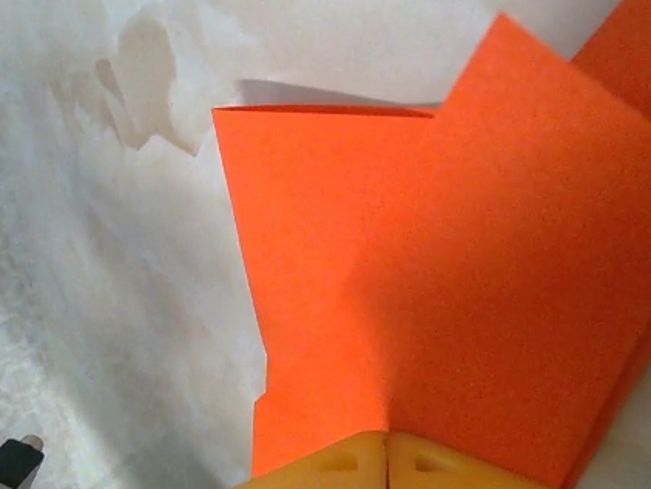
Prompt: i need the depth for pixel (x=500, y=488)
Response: 2.8 inches

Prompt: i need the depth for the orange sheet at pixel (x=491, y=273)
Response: 2.7 inches

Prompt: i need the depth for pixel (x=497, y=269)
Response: 2.7 inches

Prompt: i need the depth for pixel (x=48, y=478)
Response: 13.6 inches

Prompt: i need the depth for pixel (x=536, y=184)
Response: 2.4 inches

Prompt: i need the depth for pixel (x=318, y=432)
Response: 4.1 inches

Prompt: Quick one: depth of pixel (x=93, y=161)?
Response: 6.5 inches

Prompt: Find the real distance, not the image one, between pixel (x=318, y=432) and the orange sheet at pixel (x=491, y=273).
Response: 2.0 inches

